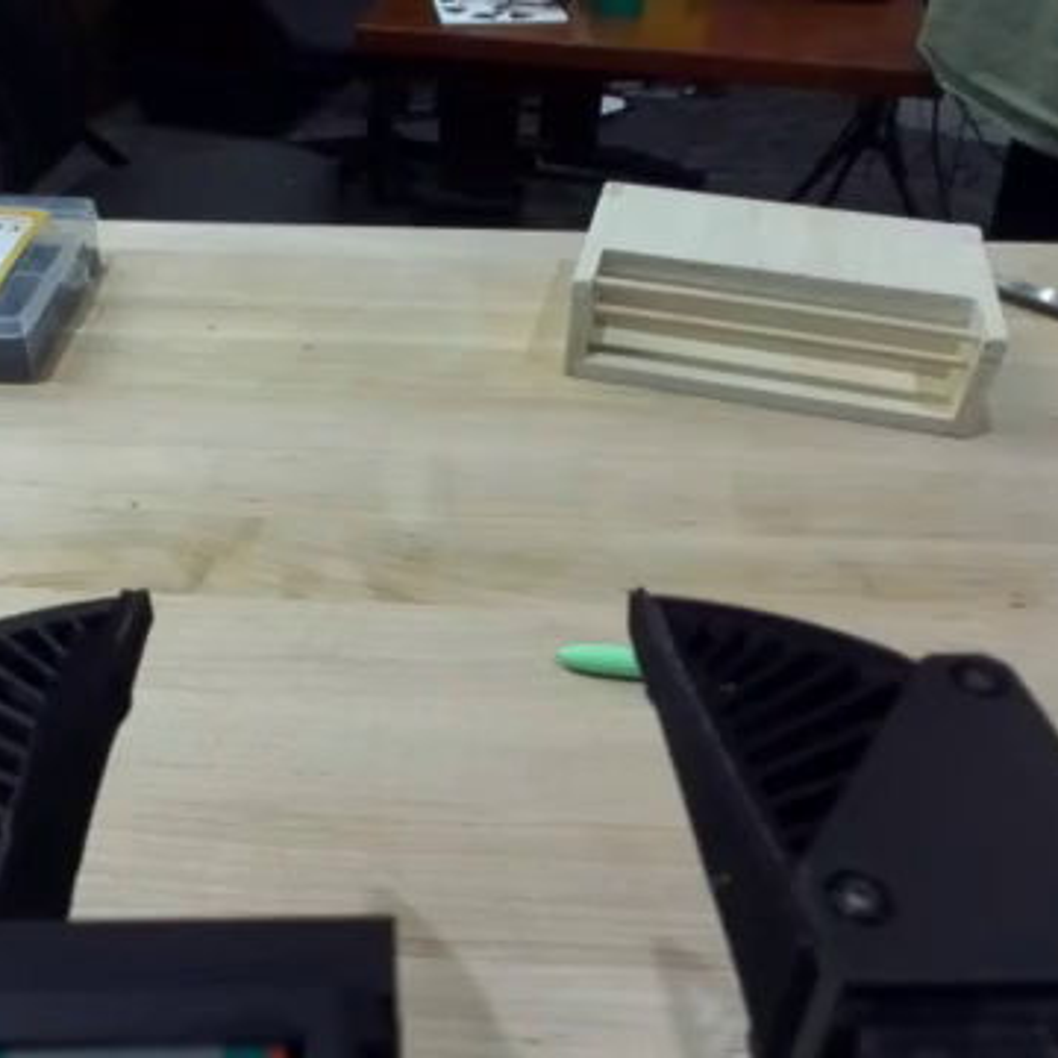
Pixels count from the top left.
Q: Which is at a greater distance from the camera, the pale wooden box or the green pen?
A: Between the pale wooden box and the green pen, the object deeper in the scene is the pale wooden box.
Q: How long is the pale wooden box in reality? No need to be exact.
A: The true length of the pale wooden box, not its pixel size, is 0.18 meters.
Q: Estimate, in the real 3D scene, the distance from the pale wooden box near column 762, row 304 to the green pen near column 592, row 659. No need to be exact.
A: The vector from the pale wooden box near column 762, row 304 to the green pen near column 592, row 659 has a length of 0.22 meters.
